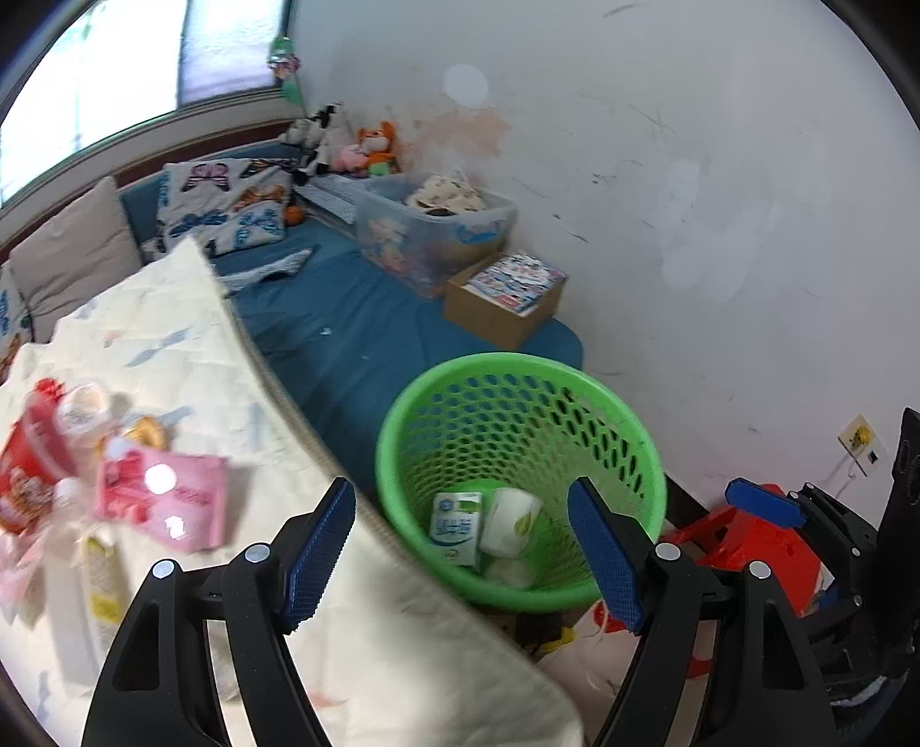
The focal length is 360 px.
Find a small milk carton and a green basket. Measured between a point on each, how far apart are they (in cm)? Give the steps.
Small milk carton: at (458, 512), depth ≈ 45.3 cm
Green basket: at (487, 421), depth ≈ 44.1 cm
Difference across the image ≈ 12.8 cm
Depth difference = 45.3 - 44.1 = 1.2 cm
Total distance = √(difference across the image² + depth difference²) = √(12.8² + 1.2²) = 12.9 cm
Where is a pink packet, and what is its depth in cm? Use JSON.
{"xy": [173, 496], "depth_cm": 15.9}
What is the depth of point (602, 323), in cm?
87.2
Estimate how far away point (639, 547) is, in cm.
7.6
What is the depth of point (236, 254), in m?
1.031
